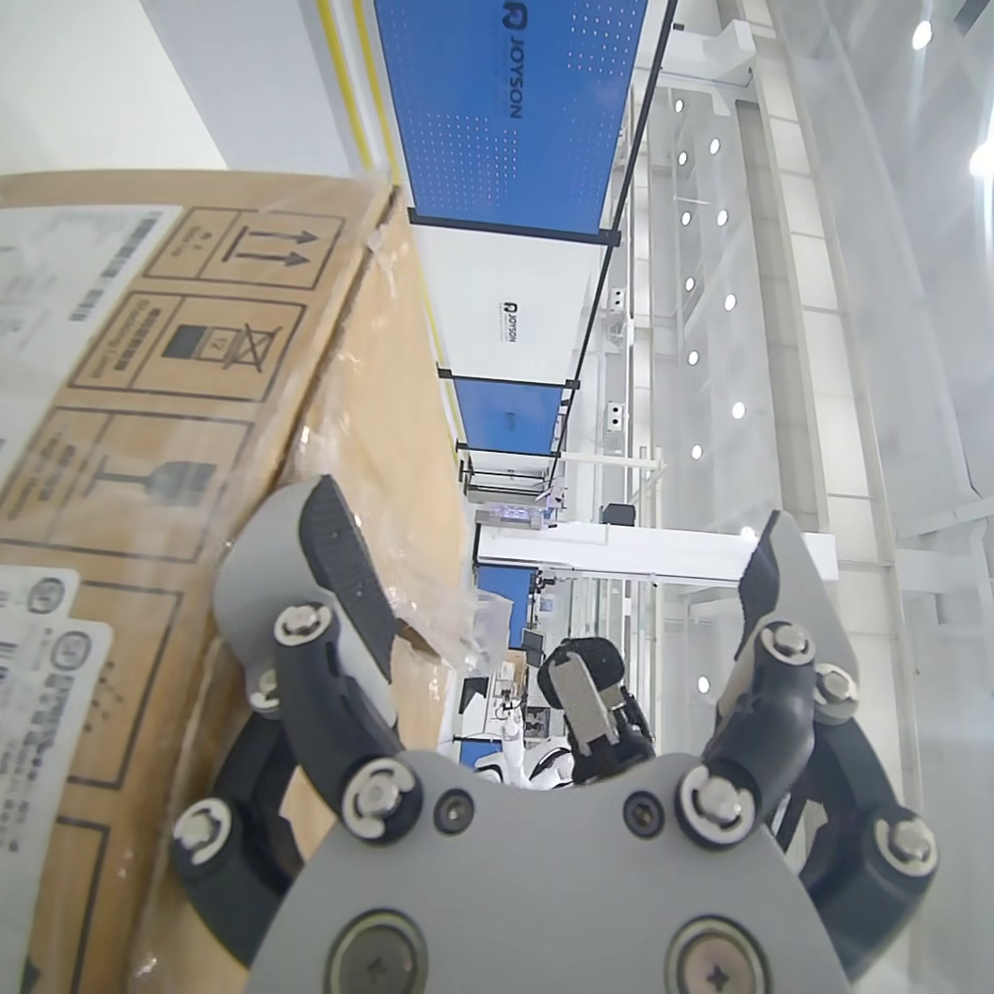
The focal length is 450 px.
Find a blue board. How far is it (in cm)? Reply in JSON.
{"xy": [508, 98], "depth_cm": 168.8}
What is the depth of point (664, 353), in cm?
935.1
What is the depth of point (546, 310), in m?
2.80
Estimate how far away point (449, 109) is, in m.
1.74
